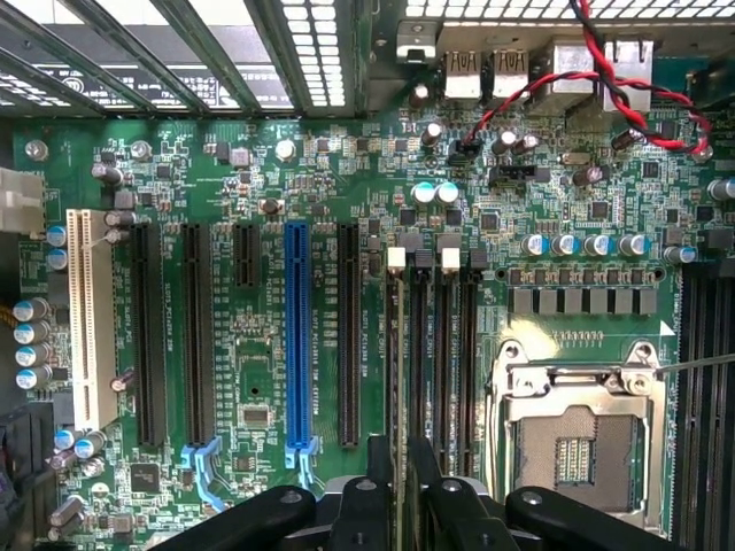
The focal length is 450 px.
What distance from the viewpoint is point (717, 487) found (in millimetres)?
193

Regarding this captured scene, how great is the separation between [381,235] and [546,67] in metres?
0.088

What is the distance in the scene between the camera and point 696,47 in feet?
0.534

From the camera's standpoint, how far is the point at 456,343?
190mm

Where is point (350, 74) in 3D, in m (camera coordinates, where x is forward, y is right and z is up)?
(0.140, -0.005, 0.064)

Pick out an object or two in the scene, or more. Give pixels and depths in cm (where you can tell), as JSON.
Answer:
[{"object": "ram", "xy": [401, 367]}, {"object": "socket", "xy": [574, 441], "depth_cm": 19.2}]

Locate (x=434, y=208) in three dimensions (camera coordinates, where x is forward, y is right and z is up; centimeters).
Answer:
(18.7, 2.8, 3.0)

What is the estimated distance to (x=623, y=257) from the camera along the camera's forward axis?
0.622 ft

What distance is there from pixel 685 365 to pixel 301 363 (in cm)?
15.0

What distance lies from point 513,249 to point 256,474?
0.145 meters

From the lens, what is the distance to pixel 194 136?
0.184 metres

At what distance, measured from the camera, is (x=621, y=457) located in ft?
0.631

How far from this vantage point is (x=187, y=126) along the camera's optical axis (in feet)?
0.602

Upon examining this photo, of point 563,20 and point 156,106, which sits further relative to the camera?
point 156,106

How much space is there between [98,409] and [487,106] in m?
0.195

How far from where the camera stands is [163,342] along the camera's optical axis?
0.188 m
